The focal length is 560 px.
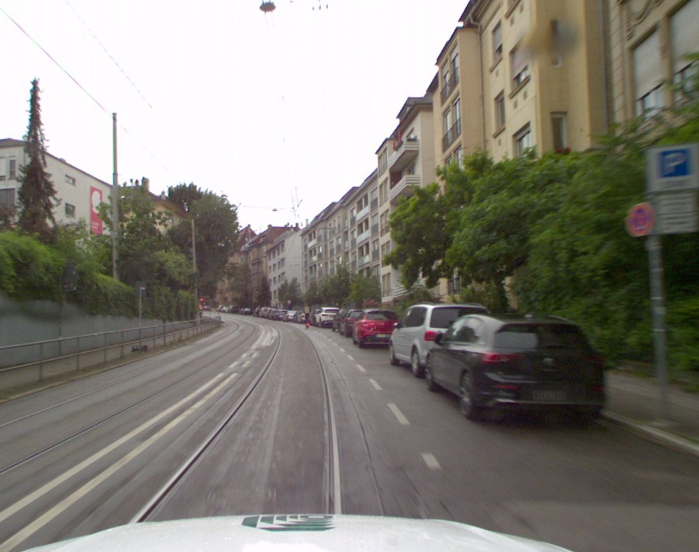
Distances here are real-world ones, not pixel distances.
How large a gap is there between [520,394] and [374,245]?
57.3 metres

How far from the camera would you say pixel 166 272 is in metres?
33.5

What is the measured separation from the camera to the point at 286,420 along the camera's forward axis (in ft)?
23.9

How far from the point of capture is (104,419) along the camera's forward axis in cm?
766

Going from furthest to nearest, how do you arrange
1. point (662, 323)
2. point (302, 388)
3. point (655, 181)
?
point (662, 323)
point (302, 388)
point (655, 181)

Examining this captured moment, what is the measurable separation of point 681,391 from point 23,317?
16065mm

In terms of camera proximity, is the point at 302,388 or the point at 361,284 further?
the point at 361,284

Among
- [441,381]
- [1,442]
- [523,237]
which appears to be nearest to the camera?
[1,442]

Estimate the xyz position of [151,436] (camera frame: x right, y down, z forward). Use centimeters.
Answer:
(-245, 194, 647)

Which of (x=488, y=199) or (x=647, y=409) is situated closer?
(x=647, y=409)

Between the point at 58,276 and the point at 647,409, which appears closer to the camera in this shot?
the point at 647,409

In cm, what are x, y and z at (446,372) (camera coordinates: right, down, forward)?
(148, 154, 908)

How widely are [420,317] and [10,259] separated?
1148 centimetres

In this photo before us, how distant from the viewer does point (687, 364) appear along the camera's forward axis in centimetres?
1015

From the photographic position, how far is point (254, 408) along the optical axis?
819cm

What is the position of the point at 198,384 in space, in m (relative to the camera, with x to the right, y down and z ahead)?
(-3.15, 2.20, 11.06)

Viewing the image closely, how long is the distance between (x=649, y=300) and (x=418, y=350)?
4.33 m

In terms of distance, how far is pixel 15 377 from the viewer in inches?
460

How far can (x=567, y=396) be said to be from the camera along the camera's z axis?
23.8 ft

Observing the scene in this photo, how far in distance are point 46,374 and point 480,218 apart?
12.3 meters

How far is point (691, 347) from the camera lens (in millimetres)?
9600

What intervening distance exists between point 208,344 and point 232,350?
4694 millimetres

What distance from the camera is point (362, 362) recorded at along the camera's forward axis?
50.4 ft
